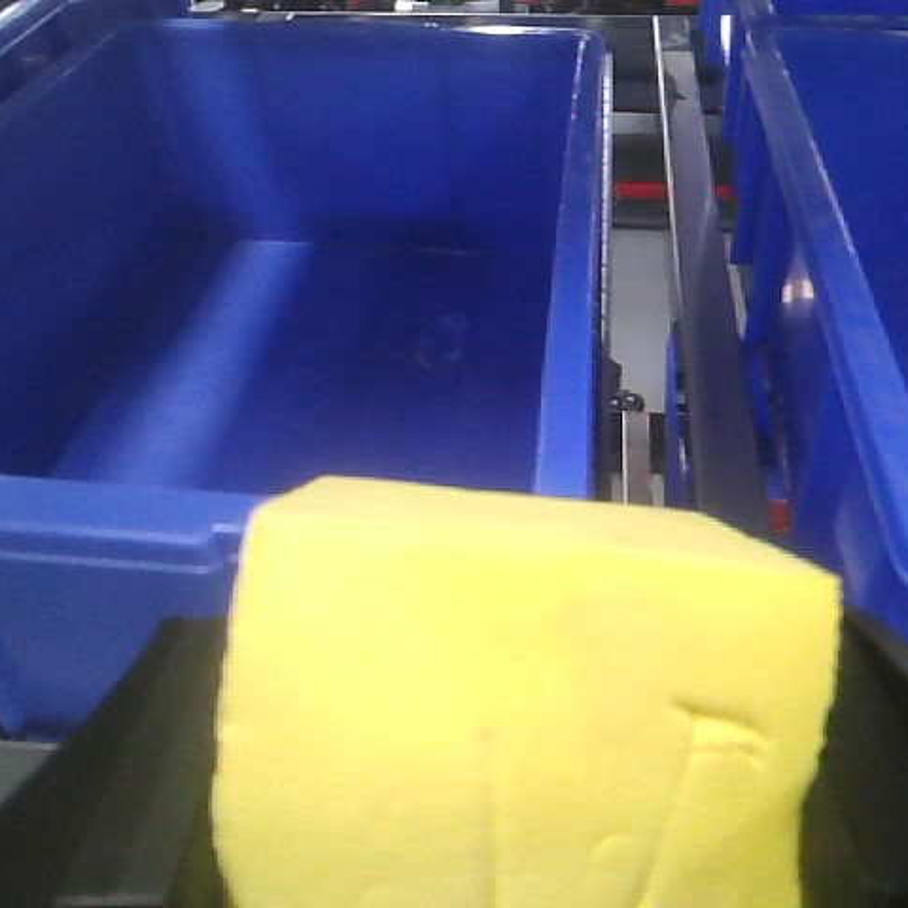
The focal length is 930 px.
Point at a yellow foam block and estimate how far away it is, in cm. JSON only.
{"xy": [521, 702], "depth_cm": 7.8}
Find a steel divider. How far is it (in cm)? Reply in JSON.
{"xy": [710, 379], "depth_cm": 56.1}
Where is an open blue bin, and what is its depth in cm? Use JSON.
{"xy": [343, 322], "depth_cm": 66.6}
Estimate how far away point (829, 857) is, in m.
0.08
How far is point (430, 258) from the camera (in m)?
0.73
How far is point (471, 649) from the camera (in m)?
0.08
